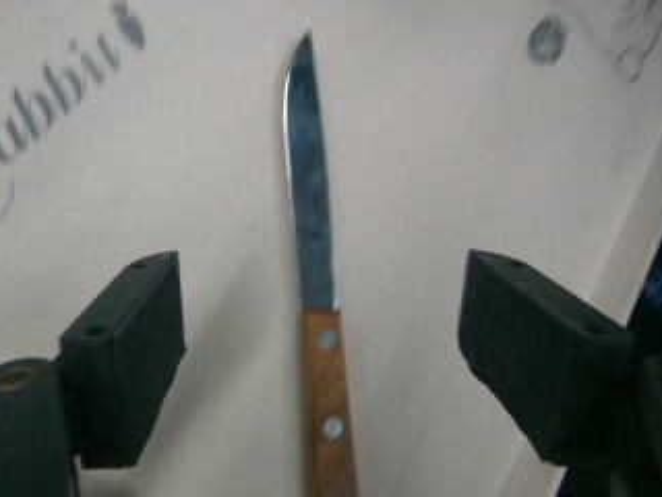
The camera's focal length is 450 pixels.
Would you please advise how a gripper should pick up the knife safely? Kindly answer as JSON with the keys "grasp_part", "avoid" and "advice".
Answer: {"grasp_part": "handle", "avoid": "cutting edge and pointed tip", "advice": "Close the jaws firmly across the handle, lift slowly and keep the tip pointed away from people."}
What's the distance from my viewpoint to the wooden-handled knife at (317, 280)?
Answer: 0.159 m
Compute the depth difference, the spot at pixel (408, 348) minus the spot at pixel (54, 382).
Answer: 0.110 m
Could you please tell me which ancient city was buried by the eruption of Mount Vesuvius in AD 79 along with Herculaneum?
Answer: The city of Pompeii was buried along with Herculaneum in that eruption.
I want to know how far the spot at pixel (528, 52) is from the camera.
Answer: 0.224 m
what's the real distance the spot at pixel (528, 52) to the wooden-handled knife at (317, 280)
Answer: 0.159 m
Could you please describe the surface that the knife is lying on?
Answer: The knife is lying on a pale, off-white surface with some grey lettering and small printed drawings on it.
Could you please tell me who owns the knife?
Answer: I'm sorry, but the photo doesn't show who owns the knife, so I can't tell.
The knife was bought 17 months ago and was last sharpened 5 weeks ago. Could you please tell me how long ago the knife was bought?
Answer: According to the information given, the knife was bought 17 months ago.
